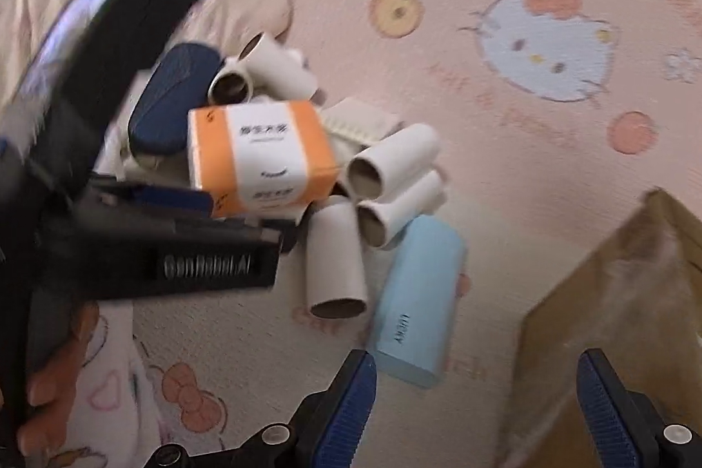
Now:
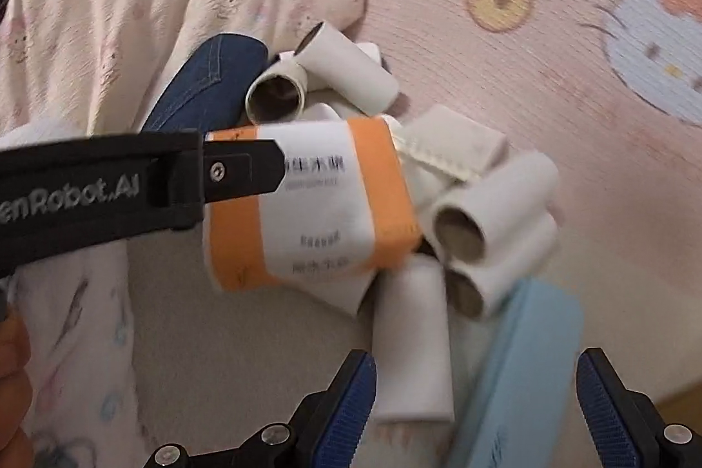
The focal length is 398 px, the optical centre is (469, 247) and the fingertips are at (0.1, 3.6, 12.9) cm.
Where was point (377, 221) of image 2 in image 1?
[311, 162]
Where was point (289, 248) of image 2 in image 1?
[253, 180]
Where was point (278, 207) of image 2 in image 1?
[245, 153]
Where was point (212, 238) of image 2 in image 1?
[201, 171]
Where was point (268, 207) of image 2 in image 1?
[239, 153]
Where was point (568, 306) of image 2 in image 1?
[451, 234]
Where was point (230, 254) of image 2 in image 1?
[214, 183]
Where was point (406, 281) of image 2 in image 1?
[329, 212]
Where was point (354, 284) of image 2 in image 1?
[294, 211]
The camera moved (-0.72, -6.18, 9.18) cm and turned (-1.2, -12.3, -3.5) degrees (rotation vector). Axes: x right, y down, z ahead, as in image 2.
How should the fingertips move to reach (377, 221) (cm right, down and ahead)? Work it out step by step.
Match in image 1: (311, 162)
Lens distortion: too large to triangulate
Depth ≈ 20.6 cm
Right of the camera = (x - centre x) * depth / focal length = (377 - 469) * 20.6 / 398 = -4.8 cm
Down from the camera = (y - centre y) * depth / focal length = (221 - 247) * 20.6 / 398 = -1.3 cm
From the fingertips = (right, down, depth) - fingertips = (-4.8, -1.3, 20.6) - (0.1, 3.6, 12.9) = (-4.9, -4.9, 7.7) cm
Between the fingers? no
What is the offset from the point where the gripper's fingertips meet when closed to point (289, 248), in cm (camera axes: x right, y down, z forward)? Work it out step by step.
Match in image 1: (253, 180)
Lens distortion: too large to triangulate
Depth ≈ 17.9 cm
Right of the camera ≈ -8.7 cm
Down from the camera ≈ 0.0 cm
From the fingertips = (right, down, depth) - fingertips = (-8.7, 0.0, 17.9) - (0.1, 3.6, 12.9) = (-8.8, -3.6, 5.0) cm
Between the fingers? no
